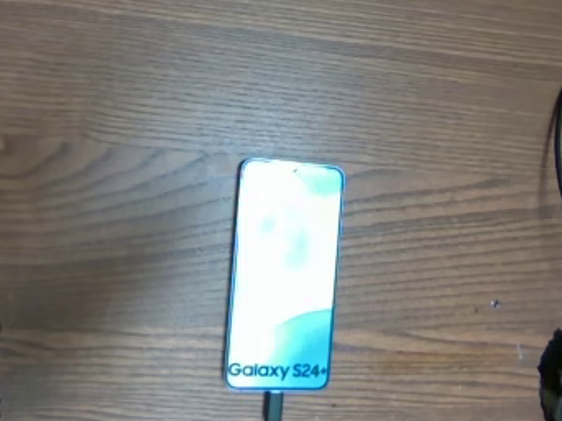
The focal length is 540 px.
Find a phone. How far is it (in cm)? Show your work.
Position in the image: (290, 191)
Opposite edges: (275, 388), (293, 162)
Span in the image = √((293 − 275)² + (388 − 162)²) = 227 px
Actual span ≈ 15.7 cm
Distance from the camera = focal length × actual span ÷ span in the image = 540 × 15.7 ÷ 227 = 37.3 cm
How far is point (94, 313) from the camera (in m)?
0.352
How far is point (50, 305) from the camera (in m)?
0.347
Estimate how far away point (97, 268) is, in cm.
35.4
